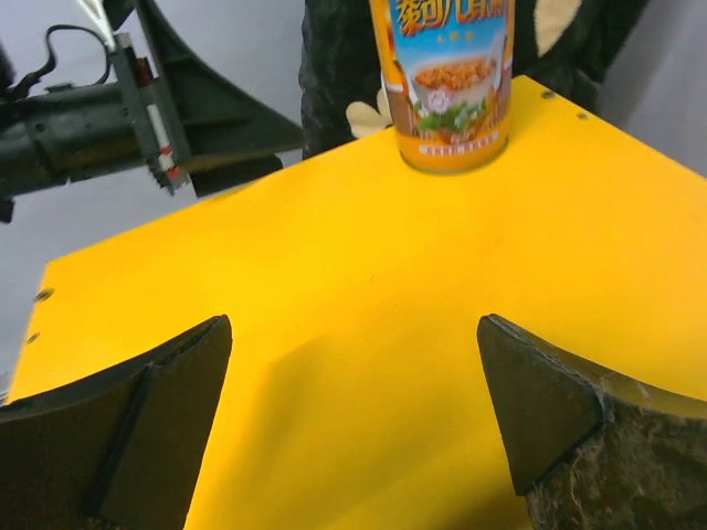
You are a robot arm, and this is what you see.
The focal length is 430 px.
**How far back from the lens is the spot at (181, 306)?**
About 21.9 cm.

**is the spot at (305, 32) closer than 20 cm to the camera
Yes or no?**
No.

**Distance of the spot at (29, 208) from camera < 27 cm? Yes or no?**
No.

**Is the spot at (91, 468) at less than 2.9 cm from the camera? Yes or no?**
No.

